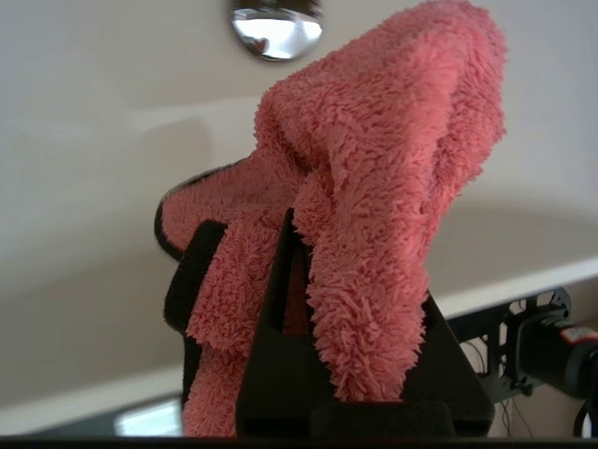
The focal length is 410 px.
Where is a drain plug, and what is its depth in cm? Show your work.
Pixel: (275, 28)
Edges: (232, 31), (322, 31)
Size in the image = 322 - 232 = 90 px
Physical size ≈ 7.3 cm
Distance from the camera = focal length * physical size / size in the image = 410 * 7.3 / 90 = 33.3 cm
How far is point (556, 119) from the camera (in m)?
0.36
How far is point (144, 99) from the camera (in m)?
0.29
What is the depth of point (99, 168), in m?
0.28
